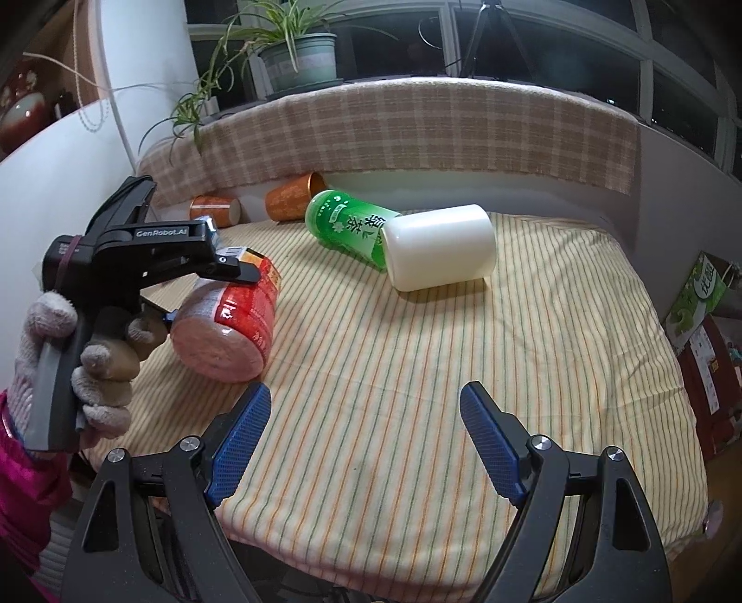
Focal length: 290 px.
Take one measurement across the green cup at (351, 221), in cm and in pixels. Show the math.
Actual span: about 5.7 cm
Opposite edges: (342, 247), (360, 200)
Span in pixels = sqrt((360 - 342)^2 + (247 - 200)^2) = 50 px
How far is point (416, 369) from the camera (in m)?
0.215
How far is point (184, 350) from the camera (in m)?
0.189
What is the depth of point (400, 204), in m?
0.412
